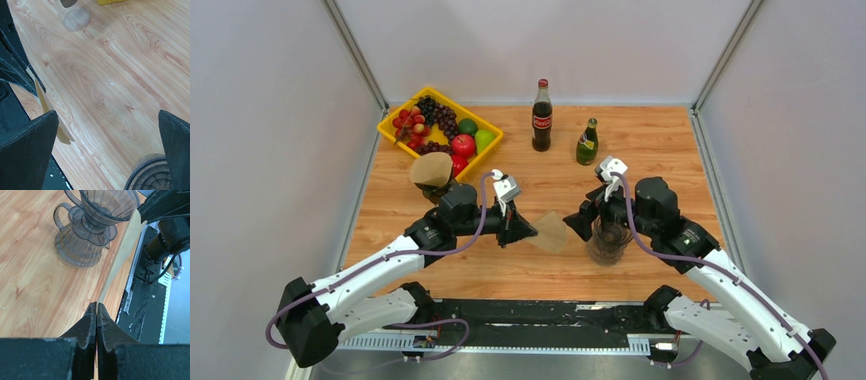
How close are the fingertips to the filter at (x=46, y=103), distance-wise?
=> 3.3 inches
